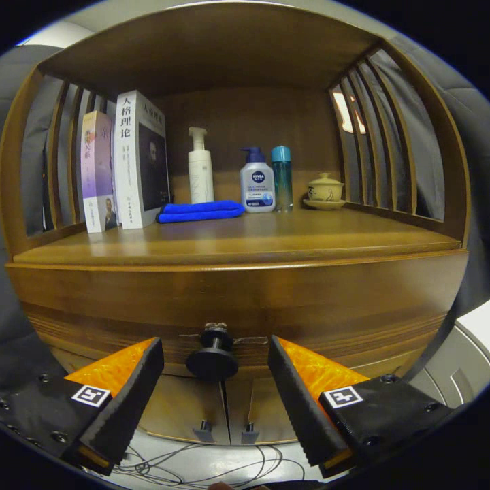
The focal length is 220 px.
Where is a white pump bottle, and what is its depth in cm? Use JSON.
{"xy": [200, 167], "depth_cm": 37.4}
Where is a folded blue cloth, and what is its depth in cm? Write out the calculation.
Position in the image: (200, 211)
Edges: (159, 214), (244, 208)
Span in pixels = √((244 − 159)² + (214 − 208)²) = 85 px
Real span ≈ 13.4 cm
Distance = focal length × real span ÷ span in pixels = 220 × 13.4 ÷ 85 = 34.7 cm
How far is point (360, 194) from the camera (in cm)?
37.4
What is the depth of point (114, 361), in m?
0.103
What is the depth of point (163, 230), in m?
0.282
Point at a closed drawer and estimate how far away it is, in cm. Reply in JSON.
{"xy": [325, 309], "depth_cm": 16.0}
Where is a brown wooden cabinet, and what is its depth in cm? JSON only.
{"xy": [237, 299], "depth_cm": 16.4}
